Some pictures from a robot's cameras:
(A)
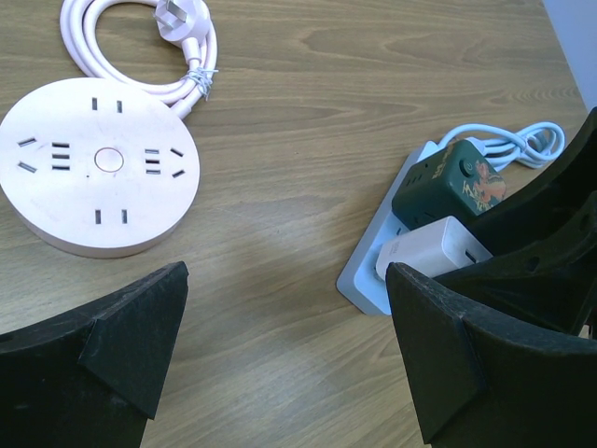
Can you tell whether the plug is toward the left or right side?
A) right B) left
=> B)
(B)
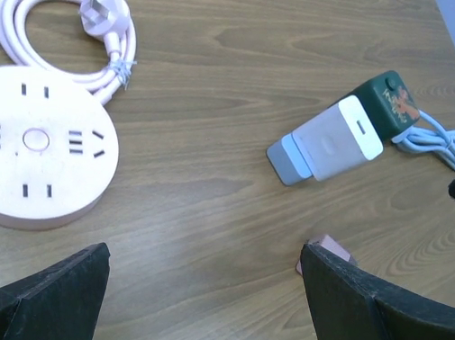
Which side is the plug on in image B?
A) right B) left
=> B)
